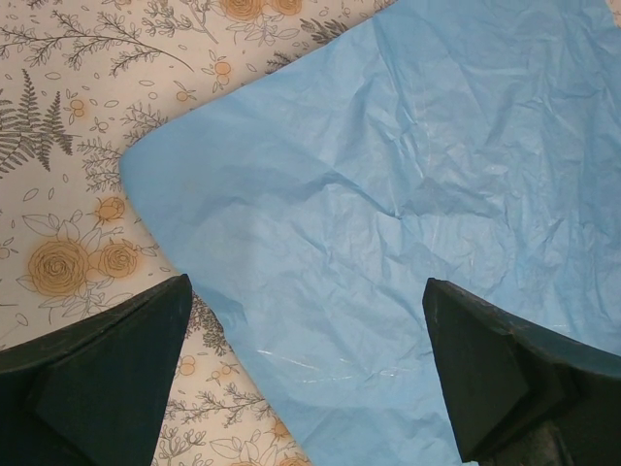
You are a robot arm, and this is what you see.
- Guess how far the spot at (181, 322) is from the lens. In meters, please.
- That's 0.14 m.
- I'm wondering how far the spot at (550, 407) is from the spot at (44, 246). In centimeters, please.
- About 33 cm apart.
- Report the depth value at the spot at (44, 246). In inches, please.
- Around 12 in.
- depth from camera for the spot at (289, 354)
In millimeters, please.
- Roughly 332 mm from the viewpoint.
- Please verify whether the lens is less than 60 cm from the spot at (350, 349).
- yep
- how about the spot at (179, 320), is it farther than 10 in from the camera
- nope
